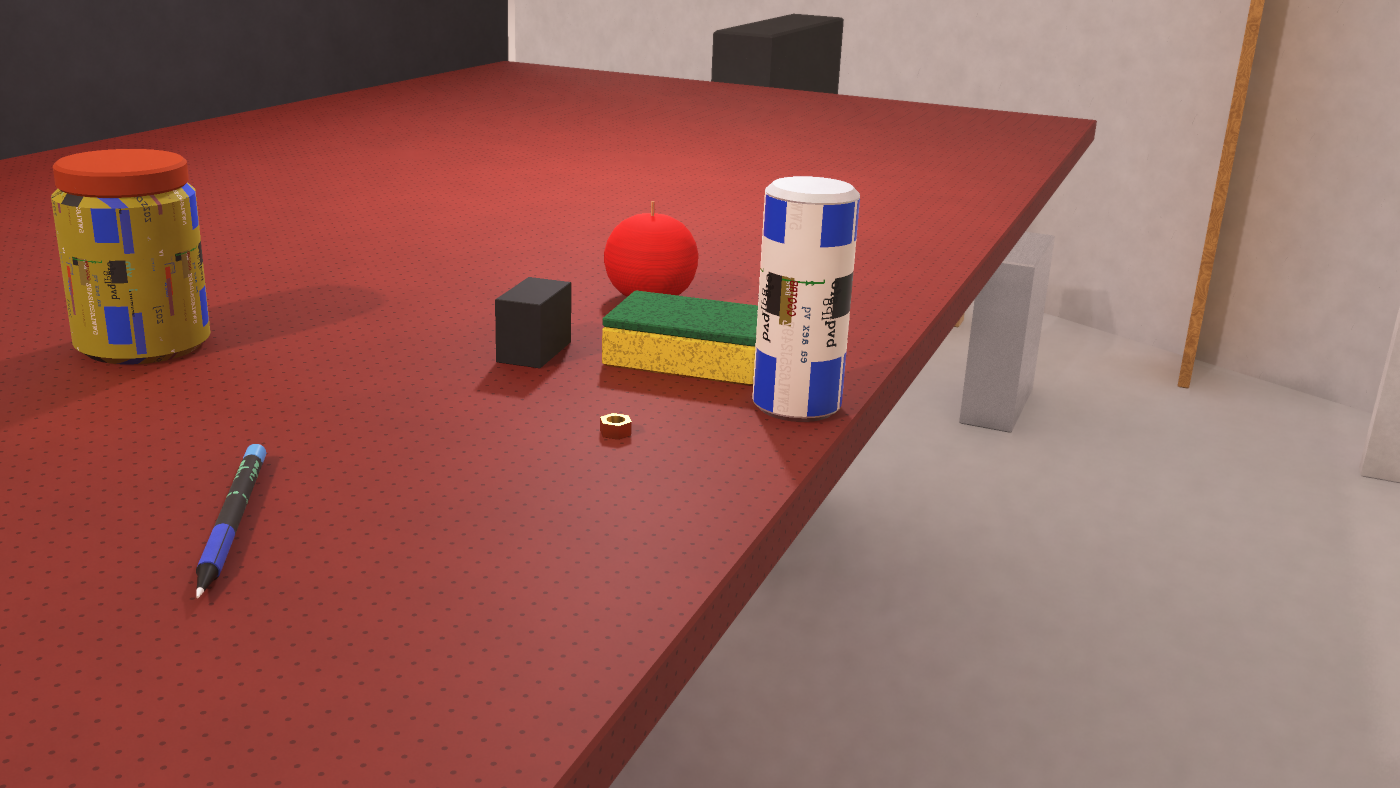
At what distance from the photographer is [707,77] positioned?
4.998 meters

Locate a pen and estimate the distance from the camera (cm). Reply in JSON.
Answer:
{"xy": [229, 518], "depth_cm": 58.5}

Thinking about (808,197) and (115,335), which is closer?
(808,197)

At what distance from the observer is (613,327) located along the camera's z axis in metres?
0.804

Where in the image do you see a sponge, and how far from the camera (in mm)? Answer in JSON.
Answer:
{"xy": [682, 337], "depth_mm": 795}

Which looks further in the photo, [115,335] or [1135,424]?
[1135,424]

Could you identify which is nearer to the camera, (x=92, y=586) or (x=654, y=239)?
(x=92, y=586)

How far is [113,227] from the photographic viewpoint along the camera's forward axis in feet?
2.455

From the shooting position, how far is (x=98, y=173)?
0.740 m

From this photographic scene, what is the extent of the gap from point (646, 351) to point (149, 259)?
301 millimetres

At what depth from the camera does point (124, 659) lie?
0.495m

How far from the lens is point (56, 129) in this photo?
4.440 feet

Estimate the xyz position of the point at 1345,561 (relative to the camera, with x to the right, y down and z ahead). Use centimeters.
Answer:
(129.7, 33.7, 257.8)

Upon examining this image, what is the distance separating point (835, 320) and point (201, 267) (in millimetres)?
398

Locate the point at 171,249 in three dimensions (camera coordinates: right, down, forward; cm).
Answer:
(-31.7, -8.7, 77.1)

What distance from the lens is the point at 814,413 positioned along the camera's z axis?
73.9cm

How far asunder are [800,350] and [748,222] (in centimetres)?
47.9

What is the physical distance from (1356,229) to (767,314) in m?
3.059

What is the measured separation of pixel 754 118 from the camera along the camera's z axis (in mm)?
1721
